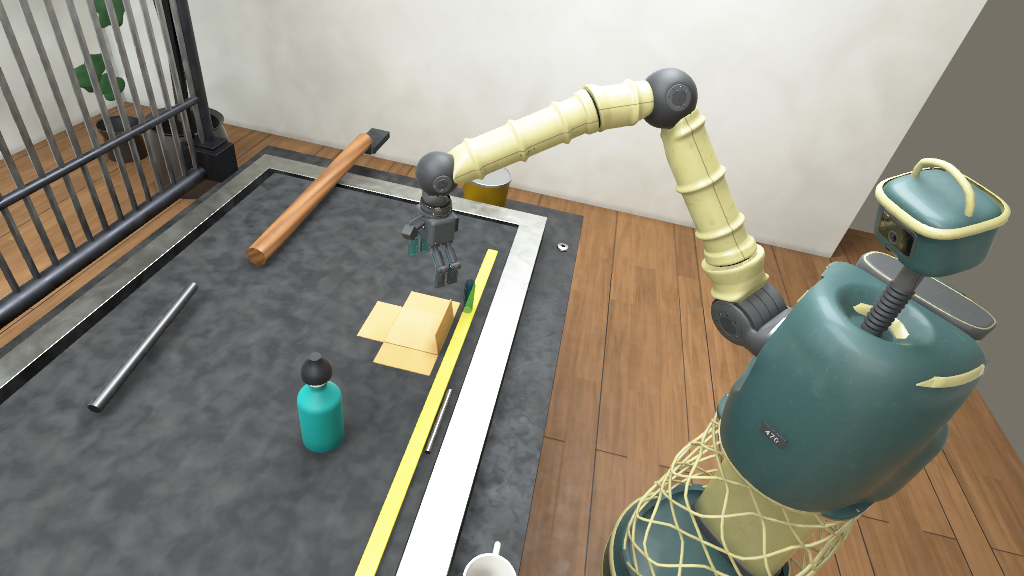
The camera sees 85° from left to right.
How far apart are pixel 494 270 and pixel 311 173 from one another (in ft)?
2.40

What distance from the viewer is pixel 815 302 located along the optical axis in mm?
1098

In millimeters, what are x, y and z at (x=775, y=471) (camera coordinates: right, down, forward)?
(562, 392, 1207)

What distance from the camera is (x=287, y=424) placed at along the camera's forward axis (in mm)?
1097

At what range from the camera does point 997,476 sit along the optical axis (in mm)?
2477

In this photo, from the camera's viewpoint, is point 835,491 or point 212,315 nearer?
point 835,491

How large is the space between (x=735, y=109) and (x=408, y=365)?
2.82m

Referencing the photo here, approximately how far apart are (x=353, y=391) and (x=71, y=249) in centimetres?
87.6

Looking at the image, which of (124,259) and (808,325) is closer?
(808,325)

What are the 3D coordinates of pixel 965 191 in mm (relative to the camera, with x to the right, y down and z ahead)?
(679, -144, 846)

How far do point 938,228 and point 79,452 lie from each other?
1.47 meters

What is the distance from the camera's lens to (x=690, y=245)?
361.2 centimetres

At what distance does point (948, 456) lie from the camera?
2527 millimetres

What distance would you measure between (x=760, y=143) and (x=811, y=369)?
2676mm

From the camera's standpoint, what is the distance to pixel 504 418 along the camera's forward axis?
4.205 feet

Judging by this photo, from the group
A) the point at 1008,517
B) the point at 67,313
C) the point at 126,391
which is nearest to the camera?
the point at 126,391

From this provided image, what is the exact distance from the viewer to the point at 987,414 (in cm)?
277.7

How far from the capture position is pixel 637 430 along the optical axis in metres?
2.39

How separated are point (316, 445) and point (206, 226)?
2.824ft

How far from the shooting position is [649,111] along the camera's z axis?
1.10m

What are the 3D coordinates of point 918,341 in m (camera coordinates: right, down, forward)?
(0.746, 0.098, 1.039)

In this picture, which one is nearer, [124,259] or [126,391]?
[126,391]

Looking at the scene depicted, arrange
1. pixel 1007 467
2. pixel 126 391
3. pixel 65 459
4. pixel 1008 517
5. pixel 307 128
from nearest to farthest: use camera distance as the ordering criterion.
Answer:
pixel 65 459, pixel 126 391, pixel 1008 517, pixel 1007 467, pixel 307 128
